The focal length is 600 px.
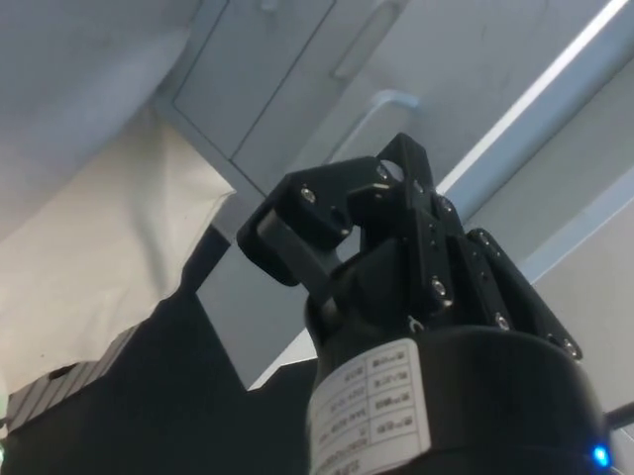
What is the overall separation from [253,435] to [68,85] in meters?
0.893

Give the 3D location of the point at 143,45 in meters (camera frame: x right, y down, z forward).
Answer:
(-0.139, -0.161, 0.480)

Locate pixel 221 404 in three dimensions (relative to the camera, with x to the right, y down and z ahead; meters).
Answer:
(-0.195, 0.313, 1.211)

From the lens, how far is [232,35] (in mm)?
498

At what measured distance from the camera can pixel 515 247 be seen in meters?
0.436

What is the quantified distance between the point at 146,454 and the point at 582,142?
96.3cm

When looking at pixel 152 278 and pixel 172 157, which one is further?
pixel 152 278

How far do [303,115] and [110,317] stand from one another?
21.88 inches

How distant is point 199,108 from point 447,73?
31.9cm

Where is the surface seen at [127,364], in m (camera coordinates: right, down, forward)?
(-0.368, 0.224, 1.165)

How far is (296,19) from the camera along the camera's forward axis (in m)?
0.468

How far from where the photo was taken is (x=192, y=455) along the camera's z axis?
1.129 m

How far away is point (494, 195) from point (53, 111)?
333 millimetres

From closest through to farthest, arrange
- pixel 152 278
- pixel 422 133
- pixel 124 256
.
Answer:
pixel 422 133
pixel 124 256
pixel 152 278

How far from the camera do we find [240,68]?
1.648 ft

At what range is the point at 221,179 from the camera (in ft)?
2.724

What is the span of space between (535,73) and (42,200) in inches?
16.11

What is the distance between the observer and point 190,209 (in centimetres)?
83.2

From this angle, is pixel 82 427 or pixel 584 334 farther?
pixel 584 334

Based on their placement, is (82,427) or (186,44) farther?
(82,427)

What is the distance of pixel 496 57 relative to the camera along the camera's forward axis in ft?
0.811

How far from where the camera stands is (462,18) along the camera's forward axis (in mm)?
253

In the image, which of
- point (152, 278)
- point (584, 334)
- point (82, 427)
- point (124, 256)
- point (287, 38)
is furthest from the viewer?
point (584, 334)
